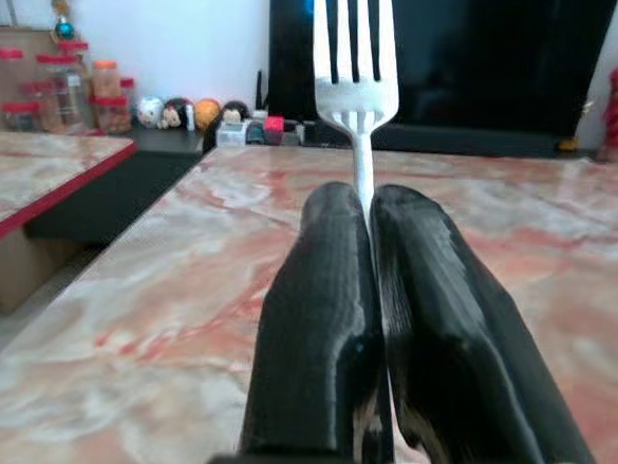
Question: how far point (566, 355) from the shiny steel four-tined fork located at (357, 100)
(in cm) A rough figure will do. Digits only.
Answer: 28

Question: In this picture, how far from the camera is the shiny steel four-tined fork located at (357, 100)? (in cm) A rough figure will do. Digits only.
Answer: 12

Question: From the camera's point of view, is point (185, 387) or point (581, 448) farther away?
Answer: point (185, 387)

Question: How far does point (515, 224) lie from the point of view of this shot? (in cm) A rough figure will do. Digits only.
Answer: 51

